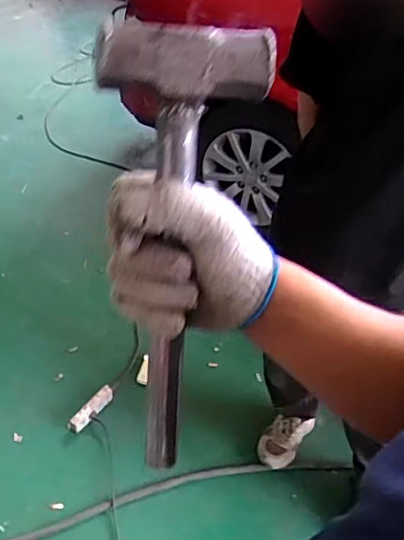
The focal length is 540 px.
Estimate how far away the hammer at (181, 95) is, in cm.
36.8
